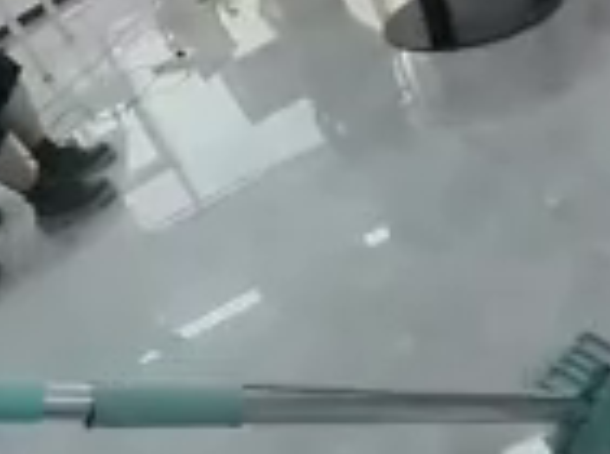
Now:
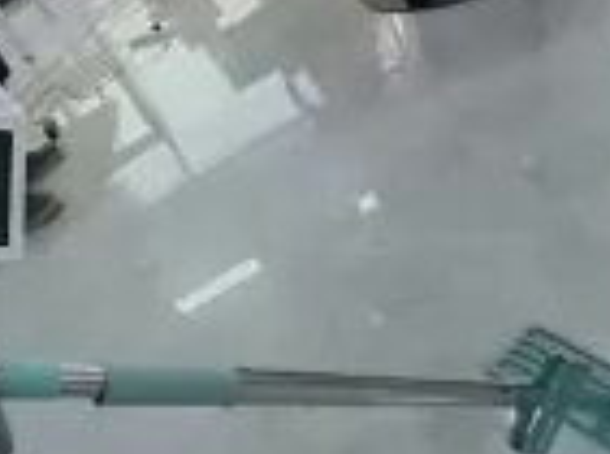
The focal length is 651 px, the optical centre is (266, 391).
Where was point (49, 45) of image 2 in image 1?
[66, 66]
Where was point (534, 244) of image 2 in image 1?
[554, 277]
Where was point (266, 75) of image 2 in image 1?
[285, 107]
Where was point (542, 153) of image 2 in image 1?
[562, 191]
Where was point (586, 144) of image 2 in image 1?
[604, 184]
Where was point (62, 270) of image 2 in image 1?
[63, 291]
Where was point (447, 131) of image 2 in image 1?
[469, 167]
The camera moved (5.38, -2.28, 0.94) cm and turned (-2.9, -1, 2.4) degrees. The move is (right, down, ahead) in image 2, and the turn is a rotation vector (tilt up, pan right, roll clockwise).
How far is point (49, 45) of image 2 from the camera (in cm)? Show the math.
Match in image 1: (66, 66)
Lens distortion: too large to triangulate
Depth by eye ~ 278.0 cm
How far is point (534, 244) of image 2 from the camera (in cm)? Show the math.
Match in image 1: (554, 277)
Lens distortion: too large to triangulate
Depth by eye ~ 96.3 cm
